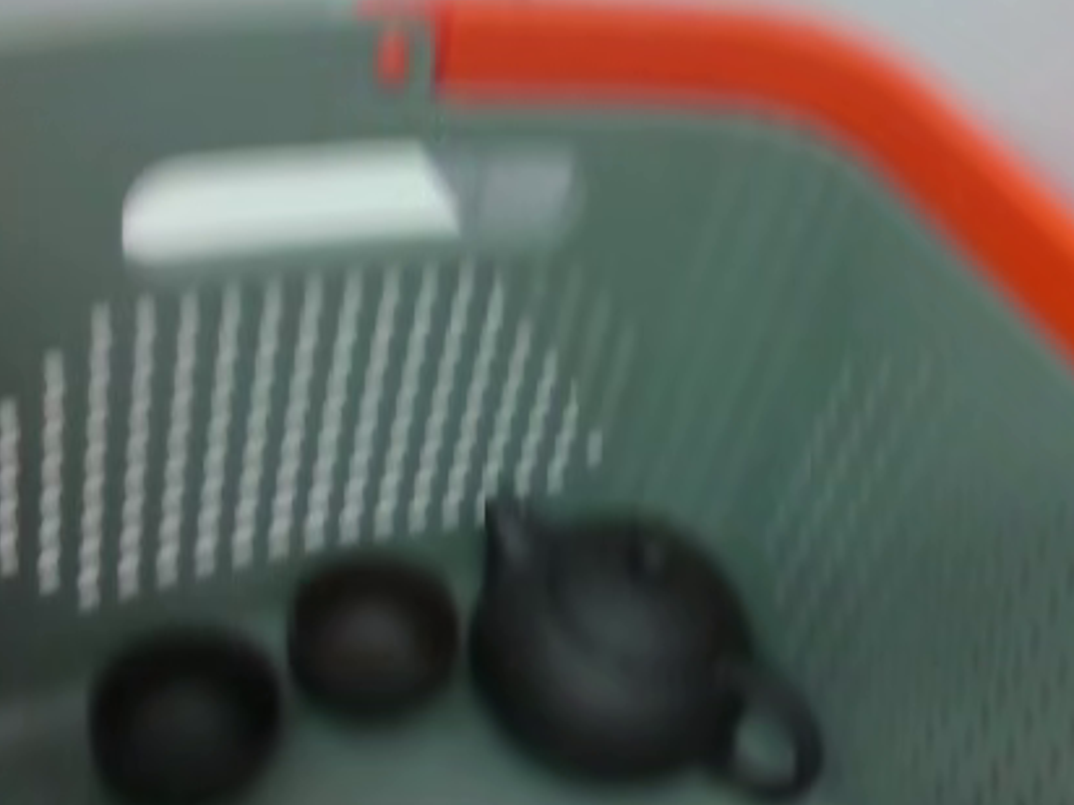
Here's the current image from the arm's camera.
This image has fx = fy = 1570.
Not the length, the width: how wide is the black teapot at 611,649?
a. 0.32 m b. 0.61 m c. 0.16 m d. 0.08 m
d

